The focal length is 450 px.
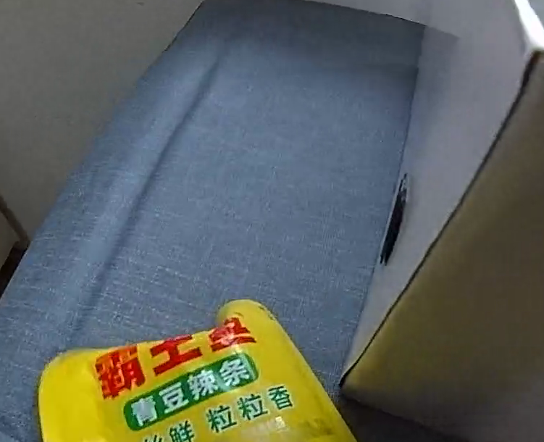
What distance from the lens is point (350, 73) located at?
0.775ft

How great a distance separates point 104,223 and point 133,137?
0.167 feet

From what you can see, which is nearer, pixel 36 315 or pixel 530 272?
pixel 530 272

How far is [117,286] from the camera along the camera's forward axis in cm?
15.0

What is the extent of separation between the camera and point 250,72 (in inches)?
9.07

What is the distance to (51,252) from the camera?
159 millimetres

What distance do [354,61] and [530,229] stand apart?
0.704ft

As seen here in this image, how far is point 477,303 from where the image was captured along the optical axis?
6.7 cm

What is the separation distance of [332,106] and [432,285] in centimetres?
16.2

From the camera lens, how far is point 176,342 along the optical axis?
11.8cm

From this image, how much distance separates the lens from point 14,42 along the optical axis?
1.186 ft

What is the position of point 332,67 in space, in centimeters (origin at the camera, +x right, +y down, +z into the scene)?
(3.5, -8.7, 23.9)

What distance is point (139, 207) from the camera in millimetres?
172

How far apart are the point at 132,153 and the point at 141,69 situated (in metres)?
0.21

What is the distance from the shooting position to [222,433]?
99 millimetres

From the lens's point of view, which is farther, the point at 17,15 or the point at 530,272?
the point at 17,15

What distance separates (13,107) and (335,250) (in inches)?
17.36

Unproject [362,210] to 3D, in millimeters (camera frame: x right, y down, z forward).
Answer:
(36, -5, 177)

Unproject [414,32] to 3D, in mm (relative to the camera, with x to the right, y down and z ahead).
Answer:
(98, -131, 273)

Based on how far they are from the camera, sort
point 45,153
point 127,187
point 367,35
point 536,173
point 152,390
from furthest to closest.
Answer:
point 45,153 → point 367,35 → point 127,187 → point 152,390 → point 536,173

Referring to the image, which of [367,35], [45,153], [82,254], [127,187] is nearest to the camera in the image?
[82,254]

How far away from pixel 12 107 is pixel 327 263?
44.4cm

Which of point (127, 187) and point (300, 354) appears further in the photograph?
point (127, 187)
